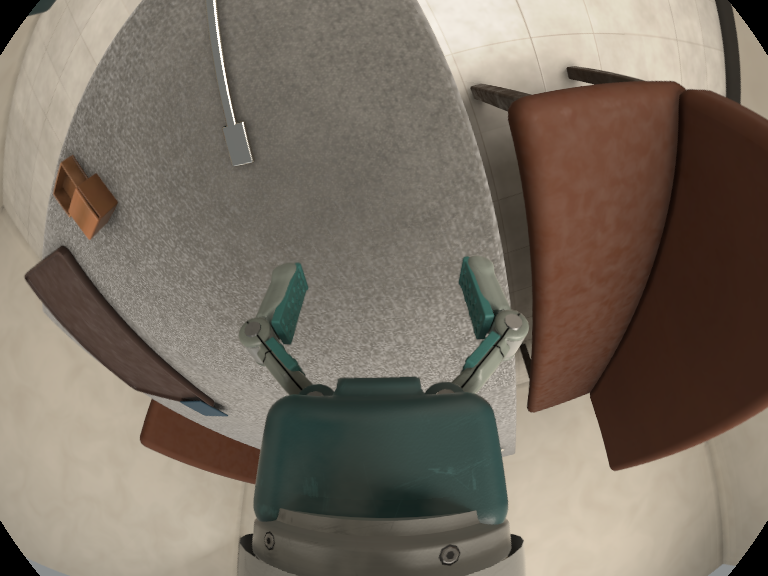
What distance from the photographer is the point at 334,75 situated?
0.17 meters

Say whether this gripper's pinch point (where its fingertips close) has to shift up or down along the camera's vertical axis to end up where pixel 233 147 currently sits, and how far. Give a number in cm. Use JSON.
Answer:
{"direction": "up", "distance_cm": 12.3}

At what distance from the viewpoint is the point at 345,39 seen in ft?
0.48

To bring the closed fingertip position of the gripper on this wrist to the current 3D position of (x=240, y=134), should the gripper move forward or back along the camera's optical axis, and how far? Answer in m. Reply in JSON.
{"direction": "forward", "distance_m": 0.073}

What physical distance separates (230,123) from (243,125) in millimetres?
14

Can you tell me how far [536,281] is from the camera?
25.44 inches

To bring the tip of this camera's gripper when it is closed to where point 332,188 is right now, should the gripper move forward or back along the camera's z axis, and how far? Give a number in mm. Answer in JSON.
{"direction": "forward", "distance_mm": 125}

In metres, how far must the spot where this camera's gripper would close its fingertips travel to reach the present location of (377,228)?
0.17

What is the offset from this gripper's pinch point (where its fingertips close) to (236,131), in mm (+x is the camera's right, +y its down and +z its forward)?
(-132, -133, 70)

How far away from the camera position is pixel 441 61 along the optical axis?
161mm

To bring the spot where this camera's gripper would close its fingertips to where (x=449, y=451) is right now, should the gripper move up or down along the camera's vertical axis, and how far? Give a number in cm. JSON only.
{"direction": "down", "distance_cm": 4.2}

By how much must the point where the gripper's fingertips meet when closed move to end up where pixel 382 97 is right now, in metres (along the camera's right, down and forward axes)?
(0.000, -0.148, 0.064)

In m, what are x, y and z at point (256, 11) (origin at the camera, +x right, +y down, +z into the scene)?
(-0.103, -0.222, 0.117)

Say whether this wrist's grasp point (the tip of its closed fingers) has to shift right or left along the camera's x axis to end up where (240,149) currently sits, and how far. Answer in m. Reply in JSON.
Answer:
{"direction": "left", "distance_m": 0.132}

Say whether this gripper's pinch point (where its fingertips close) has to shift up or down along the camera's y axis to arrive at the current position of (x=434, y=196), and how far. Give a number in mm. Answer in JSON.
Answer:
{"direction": "up", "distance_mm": 82}

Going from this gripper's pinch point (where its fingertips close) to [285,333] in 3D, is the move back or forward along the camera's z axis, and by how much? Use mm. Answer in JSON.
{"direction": "back", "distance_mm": 23}

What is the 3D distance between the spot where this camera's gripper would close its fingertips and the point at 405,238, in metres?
0.17

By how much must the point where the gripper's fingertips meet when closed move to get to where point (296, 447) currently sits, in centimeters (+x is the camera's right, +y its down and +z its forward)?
(-1.8, 4.2, -7.1)

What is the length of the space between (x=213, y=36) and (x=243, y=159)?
0.13 meters
